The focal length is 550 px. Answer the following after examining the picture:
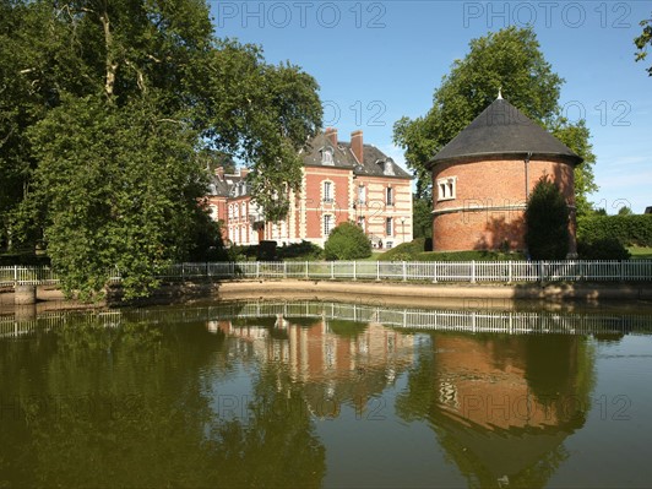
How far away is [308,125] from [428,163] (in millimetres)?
7359

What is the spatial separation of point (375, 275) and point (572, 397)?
18.5m

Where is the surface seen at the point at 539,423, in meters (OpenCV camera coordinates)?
(2.82, 2.36, 7.23)

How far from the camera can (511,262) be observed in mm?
22941

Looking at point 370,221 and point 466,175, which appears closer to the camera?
point 466,175

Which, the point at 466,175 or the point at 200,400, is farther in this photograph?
the point at 466,175

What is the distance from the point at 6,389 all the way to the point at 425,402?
7019 millimetres

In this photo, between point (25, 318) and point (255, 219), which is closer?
point (25, 318)

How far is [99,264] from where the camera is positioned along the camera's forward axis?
19715 mm

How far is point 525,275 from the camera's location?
22.9 metres

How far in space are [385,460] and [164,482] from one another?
235cm

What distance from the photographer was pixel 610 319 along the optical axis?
16885 millimetres

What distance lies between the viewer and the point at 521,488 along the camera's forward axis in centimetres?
542

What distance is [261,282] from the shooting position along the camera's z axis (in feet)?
91.5

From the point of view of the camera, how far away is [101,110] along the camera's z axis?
1992 centimetres

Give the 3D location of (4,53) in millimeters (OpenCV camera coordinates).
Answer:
(-11401, -6781, 19854)

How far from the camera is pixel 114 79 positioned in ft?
78.6

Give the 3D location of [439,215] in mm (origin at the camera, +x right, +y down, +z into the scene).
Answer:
(6508, -1688, 31549)

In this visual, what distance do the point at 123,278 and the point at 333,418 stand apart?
588 inches

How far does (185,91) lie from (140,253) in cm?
868

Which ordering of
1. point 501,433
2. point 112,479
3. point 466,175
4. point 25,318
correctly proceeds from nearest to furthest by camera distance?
point 112,479, point 501,433, point 25,318, point 466,175

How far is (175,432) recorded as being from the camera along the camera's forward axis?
7111mm

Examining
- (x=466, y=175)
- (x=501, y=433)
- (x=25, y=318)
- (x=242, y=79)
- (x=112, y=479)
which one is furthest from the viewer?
(x=466, y=175)
